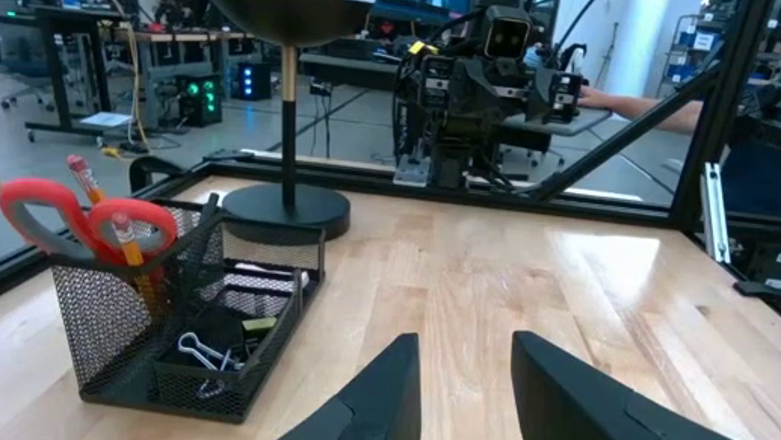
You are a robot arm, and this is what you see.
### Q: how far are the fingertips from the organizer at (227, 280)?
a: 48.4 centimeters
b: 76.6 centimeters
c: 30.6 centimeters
c

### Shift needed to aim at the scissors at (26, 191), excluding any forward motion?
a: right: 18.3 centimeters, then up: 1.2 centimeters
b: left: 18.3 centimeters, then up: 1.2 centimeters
b

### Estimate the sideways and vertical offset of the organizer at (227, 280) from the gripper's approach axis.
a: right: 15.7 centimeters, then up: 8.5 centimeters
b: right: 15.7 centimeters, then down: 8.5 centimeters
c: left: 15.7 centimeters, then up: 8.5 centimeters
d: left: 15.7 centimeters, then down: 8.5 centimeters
d

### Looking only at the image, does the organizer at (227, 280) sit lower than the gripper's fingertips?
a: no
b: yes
a

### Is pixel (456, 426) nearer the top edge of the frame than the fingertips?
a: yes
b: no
b

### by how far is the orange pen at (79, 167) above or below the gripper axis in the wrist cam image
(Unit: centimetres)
Up: 1.9 centimeters.

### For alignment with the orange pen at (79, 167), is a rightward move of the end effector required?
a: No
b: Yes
a

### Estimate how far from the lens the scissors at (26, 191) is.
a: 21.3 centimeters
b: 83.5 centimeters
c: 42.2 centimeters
a

